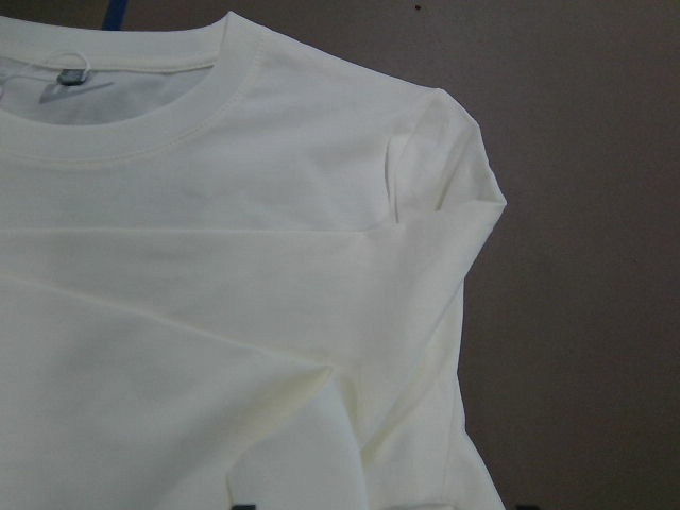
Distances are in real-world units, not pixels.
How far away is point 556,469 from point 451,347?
84 millimetres

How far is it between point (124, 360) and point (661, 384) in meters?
0.287

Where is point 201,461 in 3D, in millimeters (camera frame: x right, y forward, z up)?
(-65, 229, -97)

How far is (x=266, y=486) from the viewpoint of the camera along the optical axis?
22.7cm

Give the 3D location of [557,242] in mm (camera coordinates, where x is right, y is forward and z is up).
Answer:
(128, 290, 6)

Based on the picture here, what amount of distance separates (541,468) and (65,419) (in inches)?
9.25

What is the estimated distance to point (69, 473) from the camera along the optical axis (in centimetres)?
22.1

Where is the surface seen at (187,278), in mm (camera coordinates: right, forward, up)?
(-80, 254, -13)

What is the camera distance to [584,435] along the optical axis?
0.261 metres

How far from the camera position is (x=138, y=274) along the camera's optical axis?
0.825 ft

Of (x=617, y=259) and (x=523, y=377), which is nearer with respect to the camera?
(x=523, y=377)

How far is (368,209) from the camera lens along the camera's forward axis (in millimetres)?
279

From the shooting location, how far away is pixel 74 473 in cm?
22.2

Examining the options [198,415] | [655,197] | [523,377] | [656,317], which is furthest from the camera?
[655,197]

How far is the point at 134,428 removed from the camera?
230 mm

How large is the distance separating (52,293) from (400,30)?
256 mm

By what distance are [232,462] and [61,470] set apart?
0.250 feet

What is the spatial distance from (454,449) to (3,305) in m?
0.229

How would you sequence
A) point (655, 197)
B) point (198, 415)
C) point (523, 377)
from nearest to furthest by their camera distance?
point (198, 415), point (523, 377), point (655, 197)

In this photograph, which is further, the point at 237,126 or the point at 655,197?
the point at 655,197

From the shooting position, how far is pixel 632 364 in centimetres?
27.5

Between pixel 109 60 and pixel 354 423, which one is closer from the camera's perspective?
pixel 354 423

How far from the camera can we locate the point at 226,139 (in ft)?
0.918
